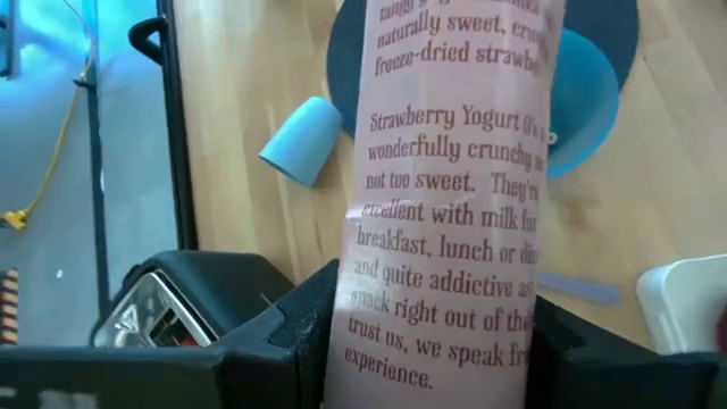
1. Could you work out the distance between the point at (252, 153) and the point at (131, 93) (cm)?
~186.8 cm
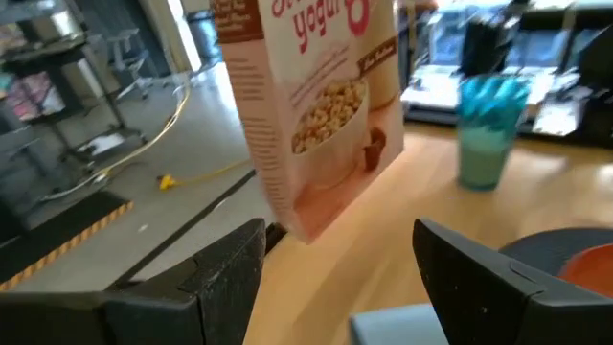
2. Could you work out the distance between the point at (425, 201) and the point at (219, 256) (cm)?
~46.0 cm
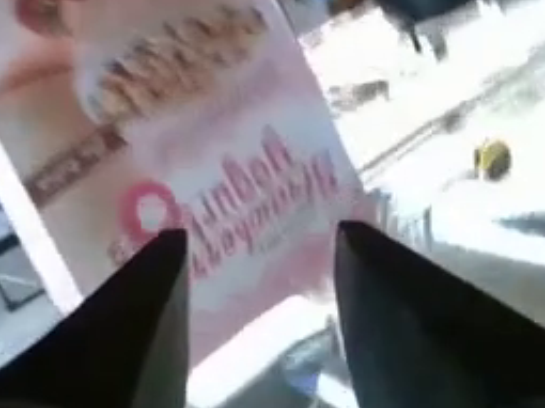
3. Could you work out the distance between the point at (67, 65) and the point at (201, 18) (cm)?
~8.8 cm
